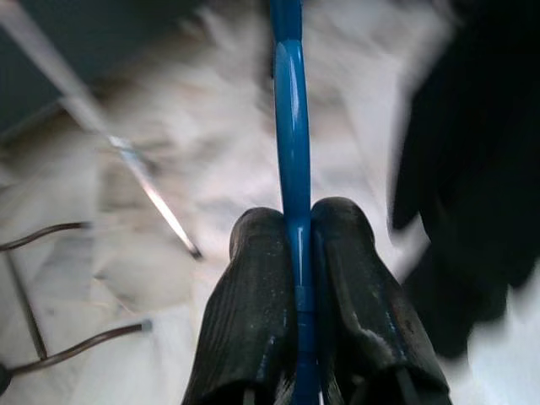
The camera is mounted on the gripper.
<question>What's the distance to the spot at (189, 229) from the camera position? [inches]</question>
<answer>About 39.3 in from the camera.</answer>
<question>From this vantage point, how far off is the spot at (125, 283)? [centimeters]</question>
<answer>I'd estimate 93.5 cm.</answer>
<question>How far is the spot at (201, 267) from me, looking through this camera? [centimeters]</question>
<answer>Maybe 92.2 cm.</answer>
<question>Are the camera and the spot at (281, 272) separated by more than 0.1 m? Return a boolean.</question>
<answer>false</answer>
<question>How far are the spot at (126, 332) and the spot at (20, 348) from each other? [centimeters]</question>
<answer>Just about 31.7 cm.</answer>
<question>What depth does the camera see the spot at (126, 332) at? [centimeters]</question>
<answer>The depth is 81.2 cm.</answer>
